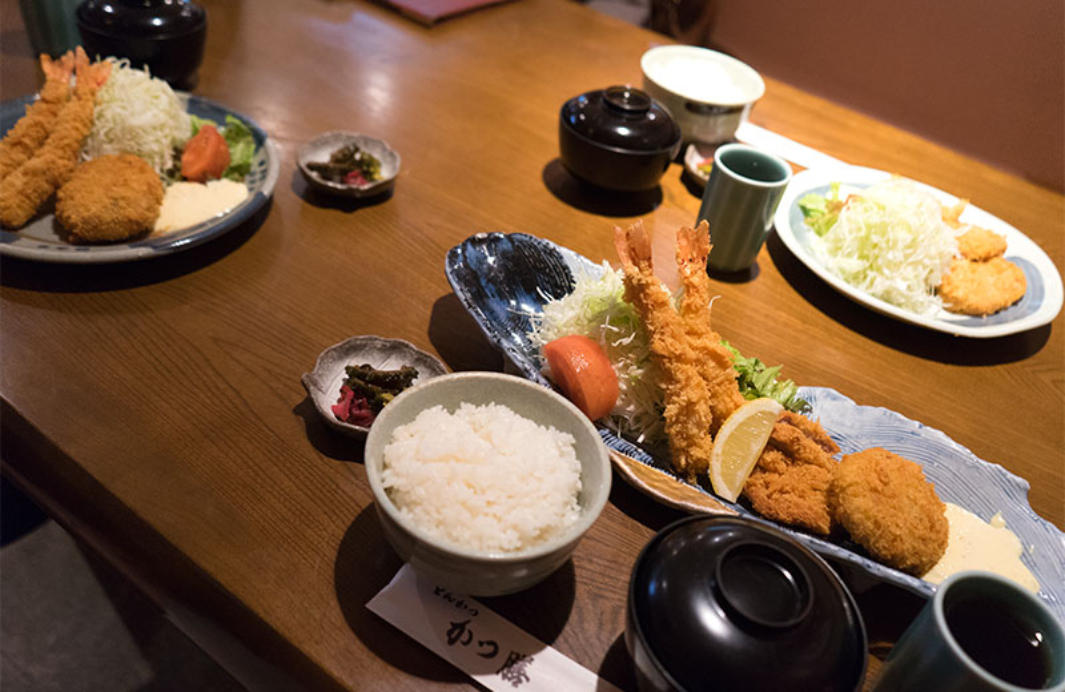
- Okay, the small white dish at column 360, row 355 versus the bowl of rice at column 485, row 479: which one's closer to the camera?
- It looks like the bowl of rice is nearer.
- What's the grasp width for the white ceramic bowl at column 477, row 562 (meters)?
- That'd be about 0.110 meters.
- I'd like to know the width of the bowl of rice at column 485, row 479. Measure in meters.
- I'd estimate 0.112 meters.
- How long is it, the green ceramic teacup at column 742, row 204 (meters)?
- 0.090 meters end to end.
- Of the shredded cabbage at column 617, row 342 and the white ceramic bowl at column 477, row 562, which one is farther from the camera?
- The shredded cabbage is more distant.
- Can you measure the white ceramic bowl at column 477, row 562 to the shredded cabbage at column 617, row 342 (meters)?
- Around 0.185 meters, point to point.
- Say the depth of the green ceramic teacup at column 742, row 204. Measure in meters.
- About 0.635 meters from the camera.
